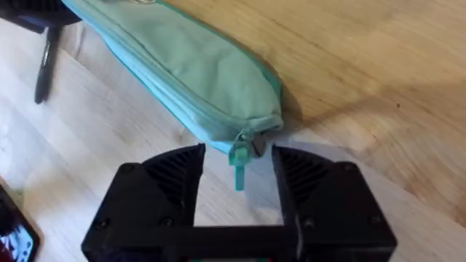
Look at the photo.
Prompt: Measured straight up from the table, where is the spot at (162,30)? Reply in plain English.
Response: Its height is 7.1 cm.

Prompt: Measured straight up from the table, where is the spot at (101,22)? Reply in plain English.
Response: It's 9.9 cm up.

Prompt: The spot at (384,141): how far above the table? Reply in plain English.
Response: It's 0.0 cm up.

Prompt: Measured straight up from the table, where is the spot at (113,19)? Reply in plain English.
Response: It's 9.4 cm up.

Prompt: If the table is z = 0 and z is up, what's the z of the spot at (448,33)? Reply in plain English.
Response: Its height is 0.0 cm.

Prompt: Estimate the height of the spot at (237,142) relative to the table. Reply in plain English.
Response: It's 6.5 cm up.

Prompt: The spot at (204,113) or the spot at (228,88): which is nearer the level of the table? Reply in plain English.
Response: The spot at (228,88) is lower.

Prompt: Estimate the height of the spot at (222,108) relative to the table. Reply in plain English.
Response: It's 7.0 cm up.

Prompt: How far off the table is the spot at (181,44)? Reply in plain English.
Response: Its height is 6.8 cm.

